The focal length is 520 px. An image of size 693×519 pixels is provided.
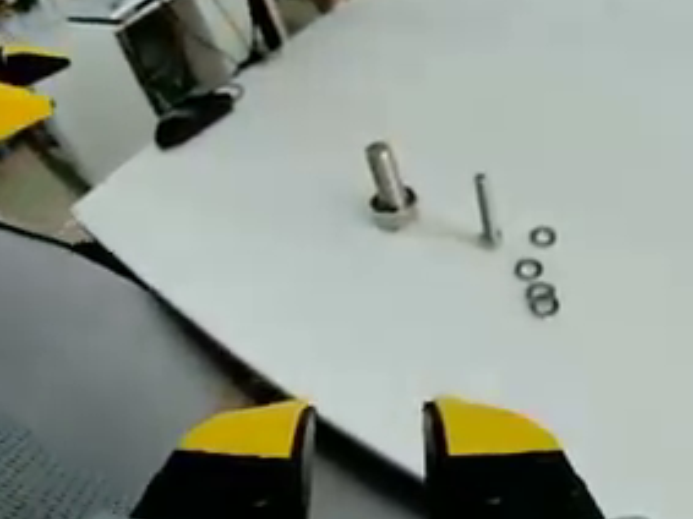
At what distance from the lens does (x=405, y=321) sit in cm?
33.2

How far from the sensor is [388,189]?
1.233 ft

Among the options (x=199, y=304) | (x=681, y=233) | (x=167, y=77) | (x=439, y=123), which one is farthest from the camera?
(x=167, y=77)

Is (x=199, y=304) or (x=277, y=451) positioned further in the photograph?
(x=199, y=304)

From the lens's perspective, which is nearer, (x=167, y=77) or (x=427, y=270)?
(x=427, y=270)

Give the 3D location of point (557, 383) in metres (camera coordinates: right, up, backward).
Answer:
(0.117, -0.073, -0.269)

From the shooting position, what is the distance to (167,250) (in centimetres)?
46.5

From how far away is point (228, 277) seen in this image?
41.4 cm

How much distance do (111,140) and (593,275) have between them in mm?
2473

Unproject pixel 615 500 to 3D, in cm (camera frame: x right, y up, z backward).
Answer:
(13.1, -12.5, -21.2)

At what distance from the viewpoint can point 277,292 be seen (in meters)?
0.387

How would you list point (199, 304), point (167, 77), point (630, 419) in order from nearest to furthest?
point (630, 419) → point (199, 304) → point (167, 77)

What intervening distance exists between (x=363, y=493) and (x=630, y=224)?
0.246 m

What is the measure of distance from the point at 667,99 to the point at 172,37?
238.6cm

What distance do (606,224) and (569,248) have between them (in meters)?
0.035

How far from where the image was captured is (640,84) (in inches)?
16.53

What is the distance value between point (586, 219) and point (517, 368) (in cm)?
12.7

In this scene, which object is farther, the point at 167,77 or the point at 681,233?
the point at 167,77

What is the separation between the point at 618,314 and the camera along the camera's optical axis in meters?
0.283

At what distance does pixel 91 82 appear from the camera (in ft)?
7.000

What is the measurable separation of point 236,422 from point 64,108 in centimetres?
249.9

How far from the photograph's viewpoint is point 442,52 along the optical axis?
0.572 metres

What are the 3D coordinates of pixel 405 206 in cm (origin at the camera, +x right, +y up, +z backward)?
(4.5, 3.9, -38.9)
